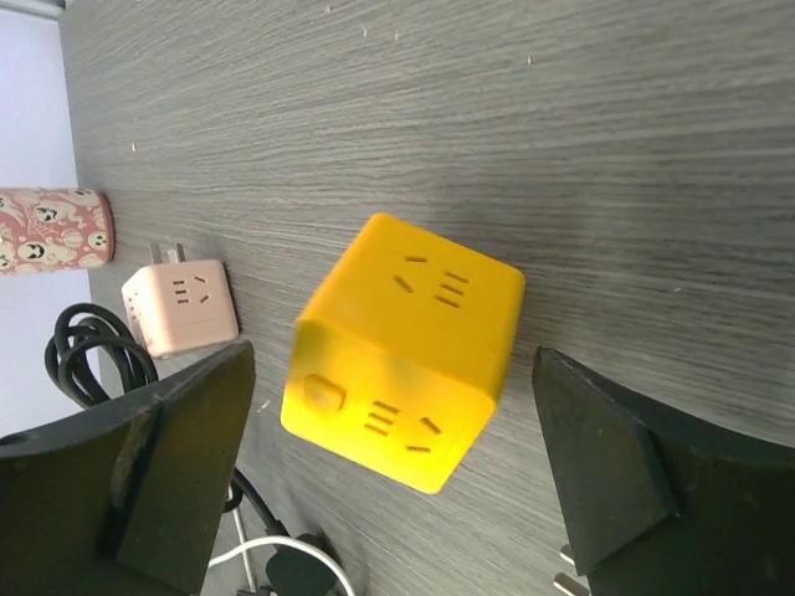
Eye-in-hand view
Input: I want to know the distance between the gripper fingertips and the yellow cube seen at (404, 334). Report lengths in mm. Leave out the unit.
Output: 27
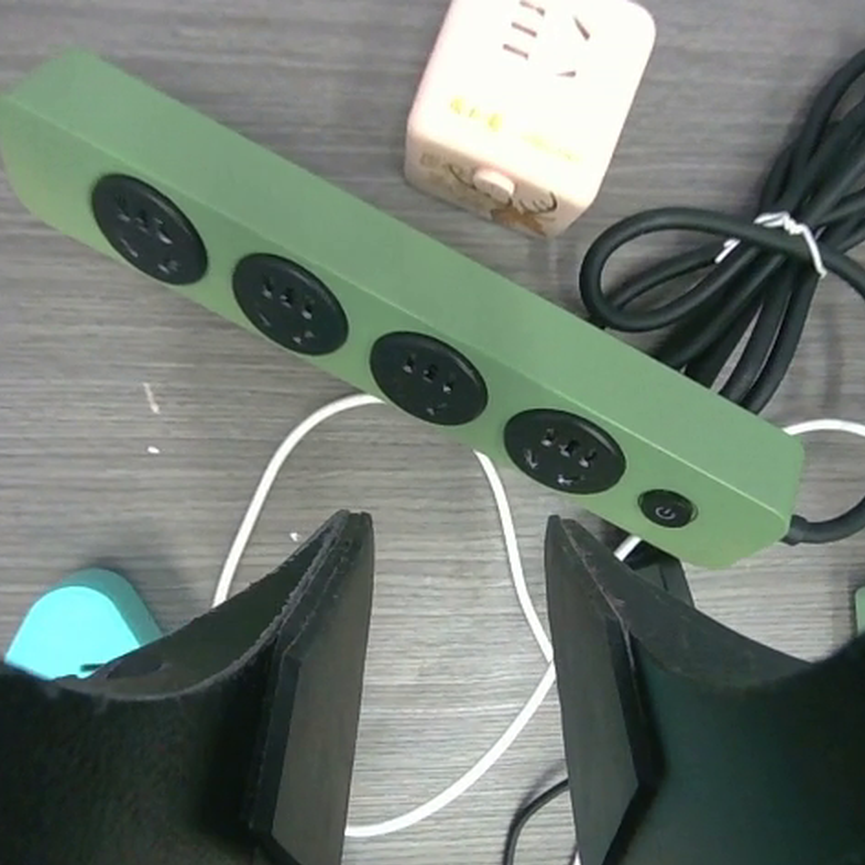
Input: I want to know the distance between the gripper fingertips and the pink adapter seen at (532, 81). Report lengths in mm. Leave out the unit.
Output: 125
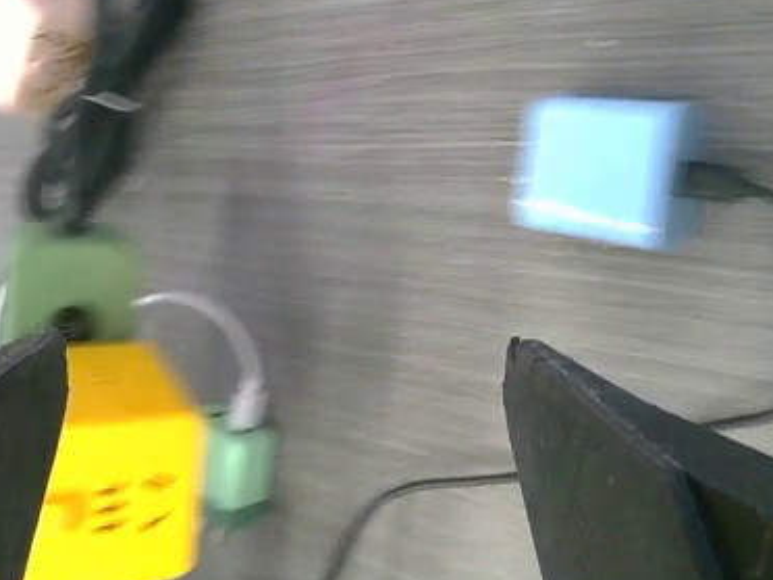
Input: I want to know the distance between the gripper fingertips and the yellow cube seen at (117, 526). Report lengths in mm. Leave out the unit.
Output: 116
